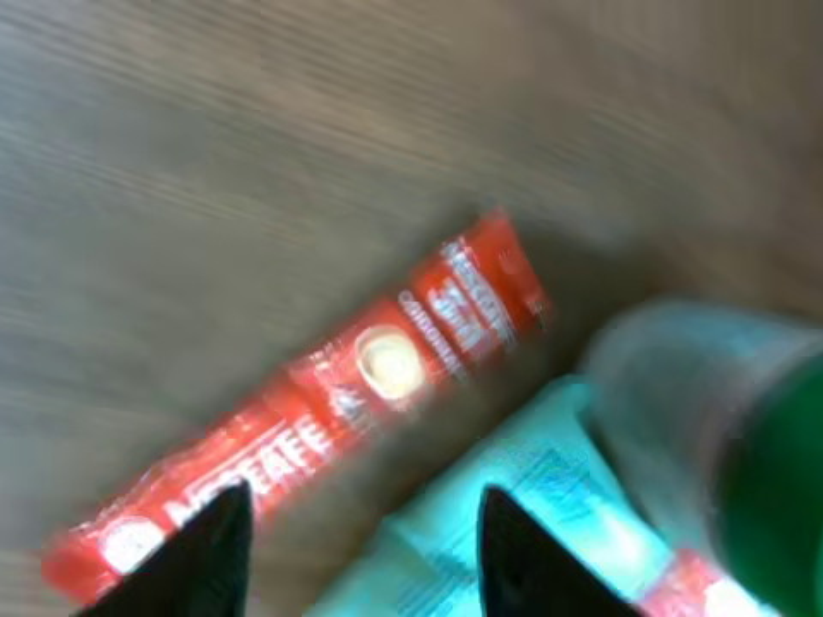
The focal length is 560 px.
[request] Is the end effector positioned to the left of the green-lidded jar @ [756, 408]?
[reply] Yes
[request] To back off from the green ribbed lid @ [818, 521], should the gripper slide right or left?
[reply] Left
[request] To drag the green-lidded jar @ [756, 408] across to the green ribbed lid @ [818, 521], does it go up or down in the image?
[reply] Down
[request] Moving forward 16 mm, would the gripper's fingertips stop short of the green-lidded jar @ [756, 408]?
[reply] Yes
